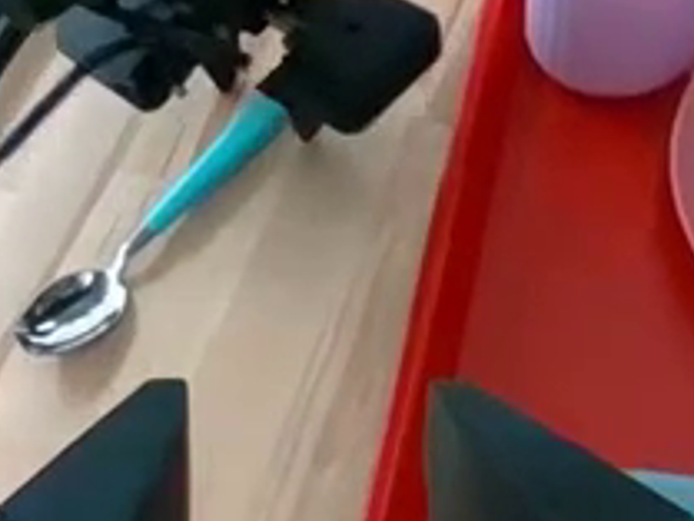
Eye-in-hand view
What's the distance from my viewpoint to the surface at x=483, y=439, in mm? In this image, the depth of the surface at x=483, y=439 is roughly 93 mm.
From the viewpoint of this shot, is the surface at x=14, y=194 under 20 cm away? No.
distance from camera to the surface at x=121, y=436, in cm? From the lens, the surface at x=121, y=436 is about 8.9 cm away.
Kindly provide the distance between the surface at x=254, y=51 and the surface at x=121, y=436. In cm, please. The distance from the surface at x=254, y=51 to the surface at x=121, y=436 is 49.2 cm.
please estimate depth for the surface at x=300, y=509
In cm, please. The estimated depth of the surface at x=300, y=509 from the camera is 43.2 cm.
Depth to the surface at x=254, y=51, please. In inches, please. Relative to the camera, the surface at x=254, y=51 sits at a depth of 22.2 in.
